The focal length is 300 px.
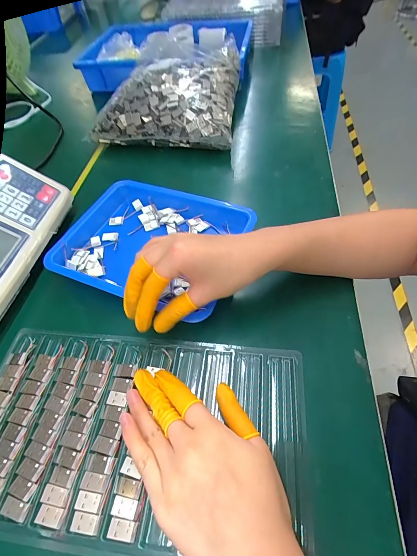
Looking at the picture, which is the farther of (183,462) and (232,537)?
(183,462)

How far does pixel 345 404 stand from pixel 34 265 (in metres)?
0.357

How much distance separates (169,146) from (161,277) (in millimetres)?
326

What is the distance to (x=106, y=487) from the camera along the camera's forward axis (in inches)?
8.93

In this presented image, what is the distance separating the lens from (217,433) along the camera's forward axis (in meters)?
0.209

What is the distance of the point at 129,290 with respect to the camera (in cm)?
27.0

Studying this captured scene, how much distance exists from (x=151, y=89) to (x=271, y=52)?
1.542ft

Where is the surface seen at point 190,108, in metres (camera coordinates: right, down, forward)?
(-0.028, -0.256, 0.447)

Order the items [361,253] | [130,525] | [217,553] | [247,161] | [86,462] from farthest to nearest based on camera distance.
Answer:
[247,161]
[361,253]
[86,462]
[130,525]
[217,553]

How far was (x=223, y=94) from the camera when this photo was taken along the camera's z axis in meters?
0.469

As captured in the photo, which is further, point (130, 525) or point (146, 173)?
point (146, 173)

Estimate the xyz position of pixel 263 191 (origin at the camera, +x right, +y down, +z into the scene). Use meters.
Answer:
(0.089, -0.140, 0.476)

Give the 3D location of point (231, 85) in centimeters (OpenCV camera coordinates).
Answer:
(4.0, -32.7, 50.3)

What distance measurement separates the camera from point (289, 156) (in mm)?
470

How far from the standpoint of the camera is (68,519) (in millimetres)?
217

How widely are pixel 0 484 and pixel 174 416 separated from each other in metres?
0.148

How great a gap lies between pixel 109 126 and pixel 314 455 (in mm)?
517

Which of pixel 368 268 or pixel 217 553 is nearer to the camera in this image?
pixel 217 553

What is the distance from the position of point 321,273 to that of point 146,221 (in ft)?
0.756

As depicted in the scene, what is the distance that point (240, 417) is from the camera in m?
0.231

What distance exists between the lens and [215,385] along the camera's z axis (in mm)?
276

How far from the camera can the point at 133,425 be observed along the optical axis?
22.5 centimetres

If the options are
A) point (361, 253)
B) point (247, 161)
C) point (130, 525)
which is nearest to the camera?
point (130, 525)
